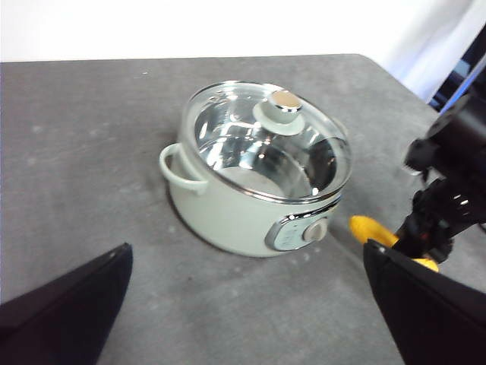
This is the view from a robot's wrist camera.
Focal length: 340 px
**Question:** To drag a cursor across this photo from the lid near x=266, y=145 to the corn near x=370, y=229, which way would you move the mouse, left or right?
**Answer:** Right

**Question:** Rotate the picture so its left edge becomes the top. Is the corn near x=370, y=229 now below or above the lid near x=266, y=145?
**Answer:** Below

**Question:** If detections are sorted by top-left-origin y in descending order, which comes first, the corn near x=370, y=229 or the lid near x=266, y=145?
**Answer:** The corn

